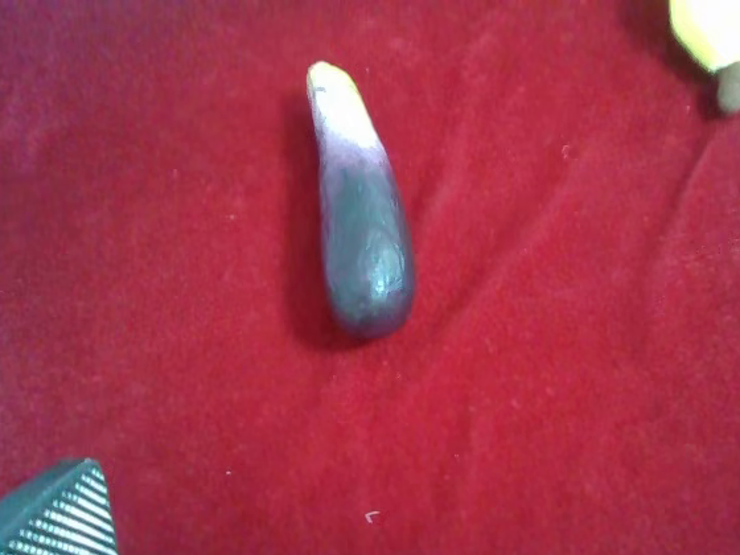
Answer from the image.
Query: Would the banana seen at x=715, y=29 remain out ahead of the end effector after it moves 200 millimetres forward?
Result: Yes
Query: What vertical jog, in the tool frame, puts the fingertips in line with the banana seen at x=715, y=29? No need to be exact.
Result: Just 41 millimetres up.
Query: Where's the eggplant seen at x=365, y=241 relative to the claw, left or right?
Result: Should be left.
Query: Gripper needs to go left or right to reach the banana seen at x=715, y=29?
Result: Confirmed: right.
Query: How much reach is still needed along the approach axis to get level with the eggplant seen at x=365, y=241? No need to be exact.
Result: 242 millimetres from the fingertips.
